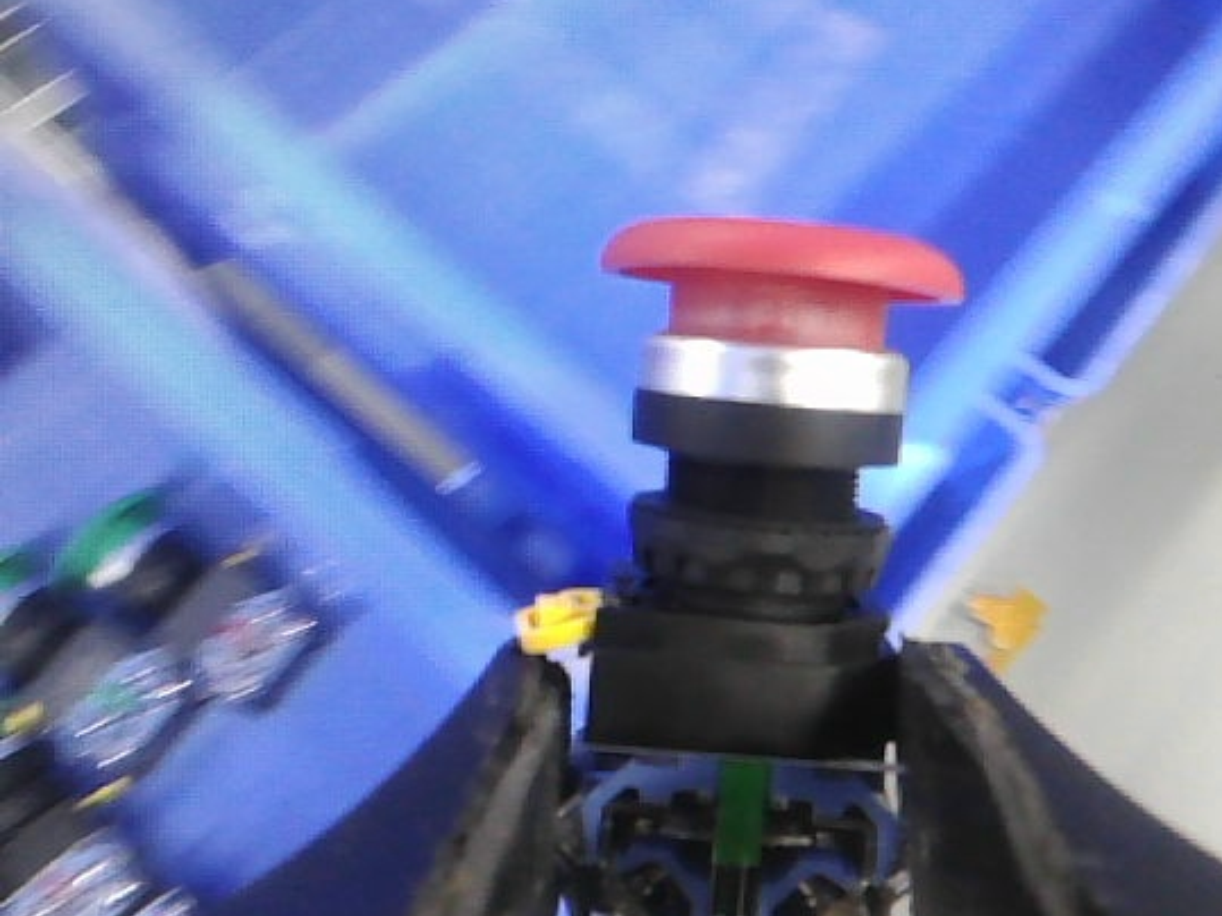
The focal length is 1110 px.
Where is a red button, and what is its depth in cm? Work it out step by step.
Position in the image: (758, 280)
Edge pixels: (605, 269), (960, 297)
Apparent size = √((960 − 605)² + (297 − 269)²) = 356 px
True size ≈ 3.6 cm
Depth = focal length × true size / apparent size = 1110 × 3.6 / 356 = 11.2 cm
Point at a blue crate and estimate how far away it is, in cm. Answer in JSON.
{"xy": [416, 148], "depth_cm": 46.1}
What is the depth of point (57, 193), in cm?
25.3
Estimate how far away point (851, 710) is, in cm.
11.2
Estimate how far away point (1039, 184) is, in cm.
50.4
